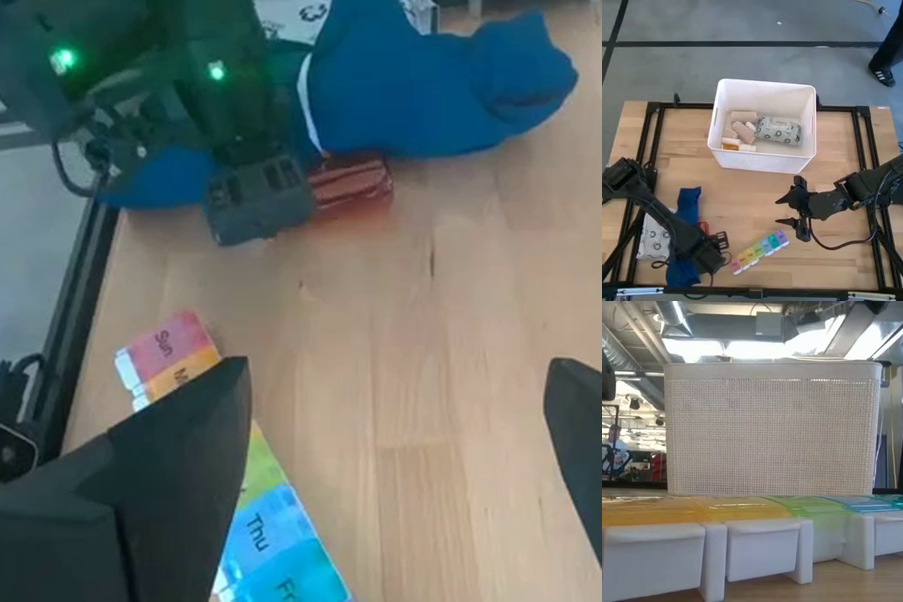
Prompt: How long is a straight line from the fingertips to the tube at pixel 351,183?
Response: 31.6 centimetres

